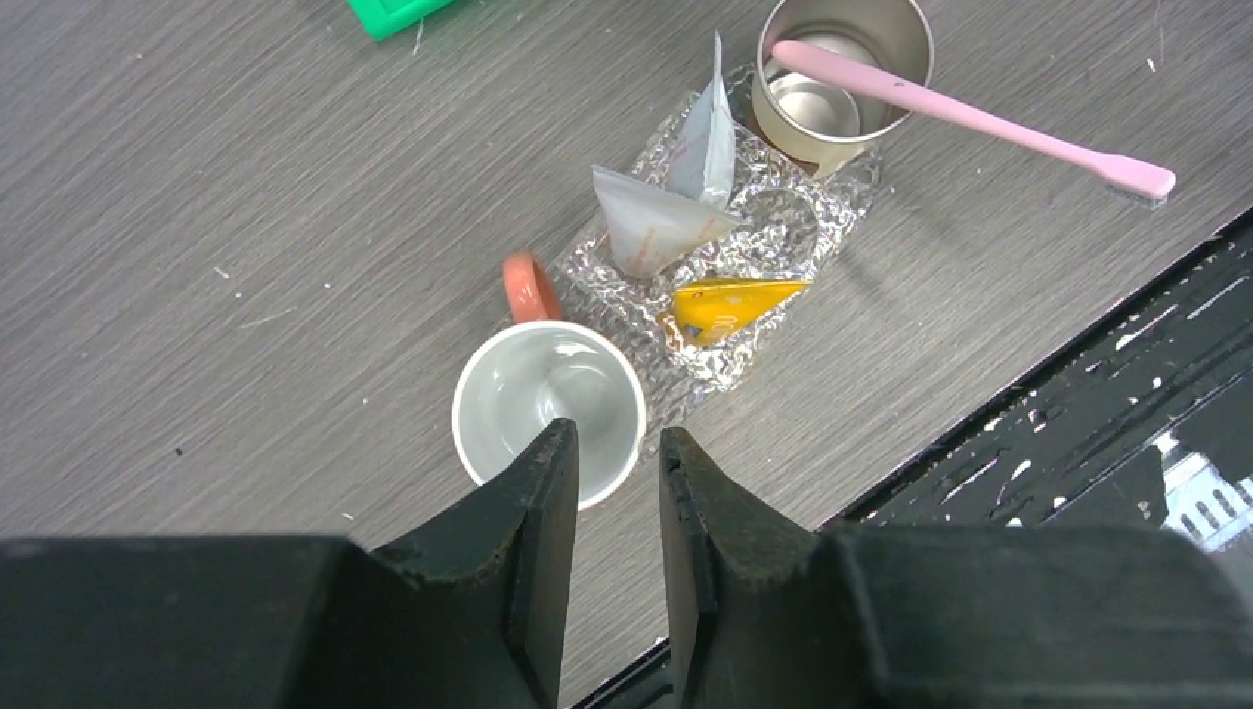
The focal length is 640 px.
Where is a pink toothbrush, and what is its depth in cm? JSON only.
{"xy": [1137, 177], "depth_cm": 21.7}
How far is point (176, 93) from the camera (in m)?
0.387
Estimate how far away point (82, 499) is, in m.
0.387
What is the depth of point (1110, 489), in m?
0.349
